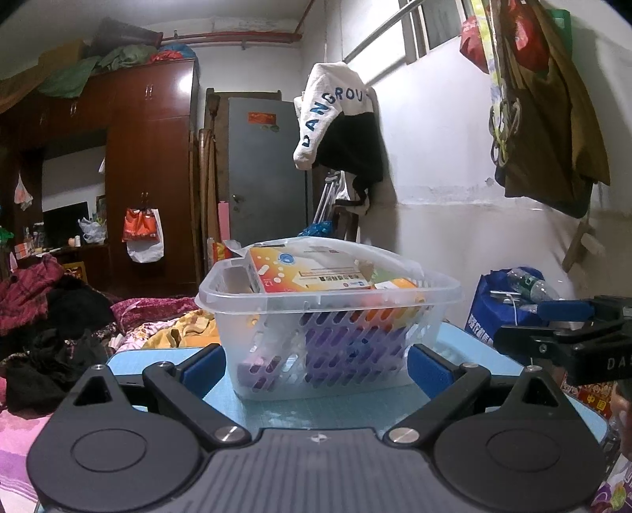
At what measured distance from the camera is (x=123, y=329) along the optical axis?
1.046 m

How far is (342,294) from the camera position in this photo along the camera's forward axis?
0.258 m

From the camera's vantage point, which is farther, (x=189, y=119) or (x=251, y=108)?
(x=251, y=108)

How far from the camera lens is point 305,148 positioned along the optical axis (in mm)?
1203

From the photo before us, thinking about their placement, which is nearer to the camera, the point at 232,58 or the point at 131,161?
the point at 131,161

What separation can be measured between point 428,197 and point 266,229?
181.1 cm

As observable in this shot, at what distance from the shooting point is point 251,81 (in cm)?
241.5

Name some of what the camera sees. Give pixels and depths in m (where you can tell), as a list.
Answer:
- orange box [312, 276]: 0.291 m
- clear basket [328, 316]

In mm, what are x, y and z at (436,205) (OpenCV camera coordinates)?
(462, -289, 1043)

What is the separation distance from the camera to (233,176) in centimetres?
242.9

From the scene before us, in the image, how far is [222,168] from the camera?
96.62 inches

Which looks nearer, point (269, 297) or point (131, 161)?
point (269, 297)

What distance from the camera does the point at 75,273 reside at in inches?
72.68

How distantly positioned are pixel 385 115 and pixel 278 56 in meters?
2.044

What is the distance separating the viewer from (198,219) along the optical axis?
7.758 feet

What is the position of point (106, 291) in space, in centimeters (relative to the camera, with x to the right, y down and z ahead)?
(-177.3, 8.6, 202.3)

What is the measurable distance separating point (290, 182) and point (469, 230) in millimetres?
2035

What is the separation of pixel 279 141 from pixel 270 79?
30.53 inches
